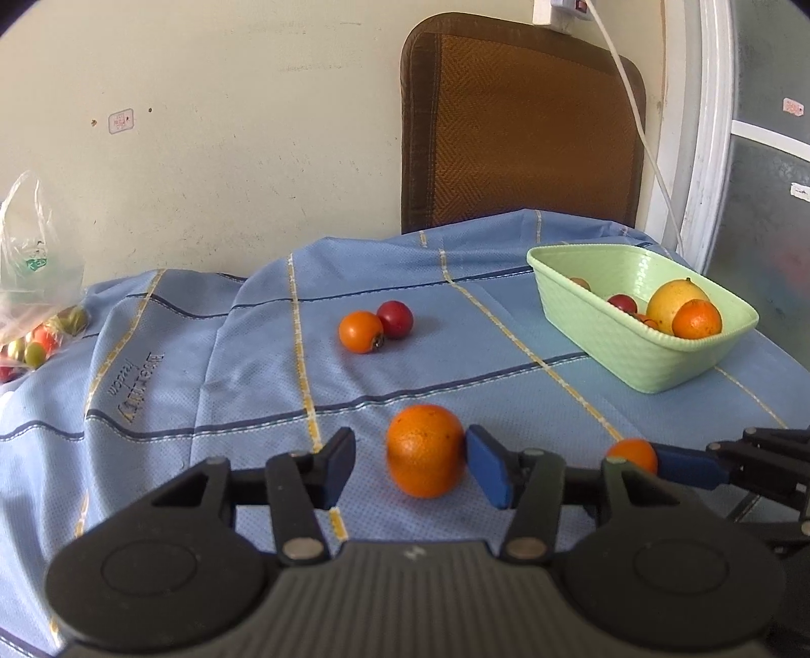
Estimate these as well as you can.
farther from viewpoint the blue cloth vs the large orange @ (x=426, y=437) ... The blue cloth
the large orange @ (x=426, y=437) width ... 2.9 cm
